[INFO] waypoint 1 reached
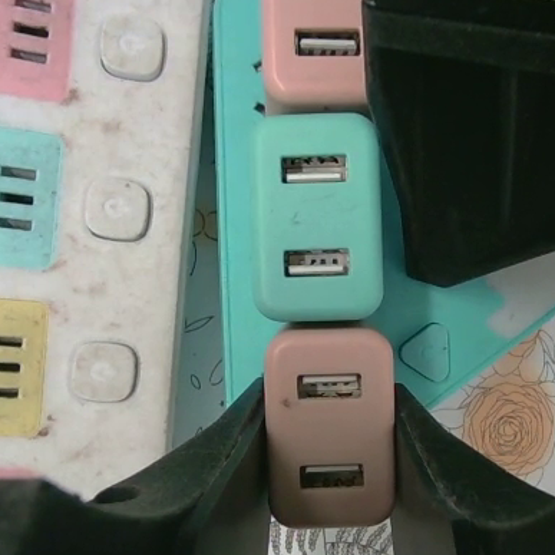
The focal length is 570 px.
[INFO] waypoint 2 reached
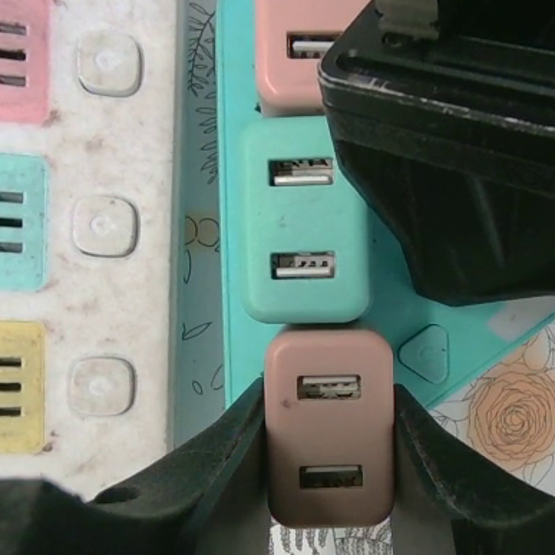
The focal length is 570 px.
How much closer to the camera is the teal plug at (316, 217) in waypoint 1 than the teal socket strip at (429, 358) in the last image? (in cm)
4.7 centimetres
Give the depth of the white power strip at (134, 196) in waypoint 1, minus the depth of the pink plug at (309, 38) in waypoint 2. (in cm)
3.6 centimetres
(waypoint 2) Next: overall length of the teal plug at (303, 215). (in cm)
4.0 centimetres
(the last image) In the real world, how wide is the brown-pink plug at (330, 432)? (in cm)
2.5 centimetres
